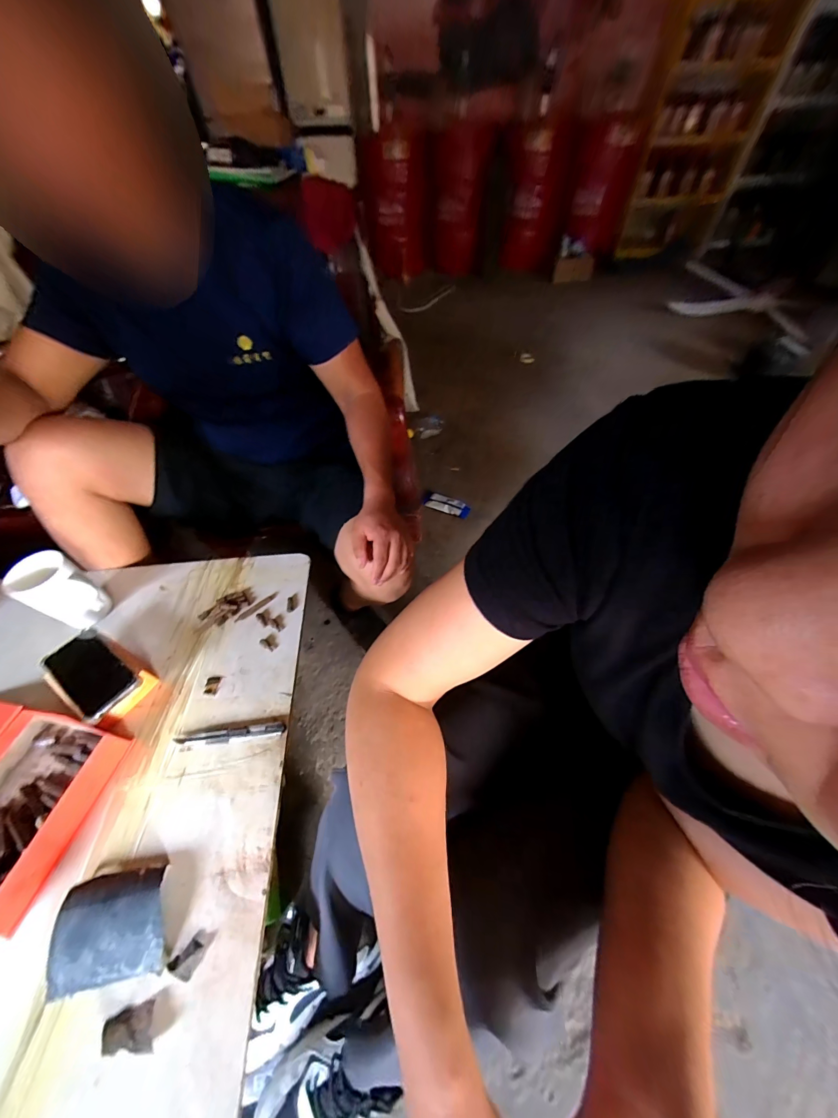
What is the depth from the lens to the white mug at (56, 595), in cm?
60.9
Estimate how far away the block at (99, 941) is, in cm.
39.4
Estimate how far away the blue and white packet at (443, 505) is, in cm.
138.6
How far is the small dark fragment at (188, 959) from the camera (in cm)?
39.0
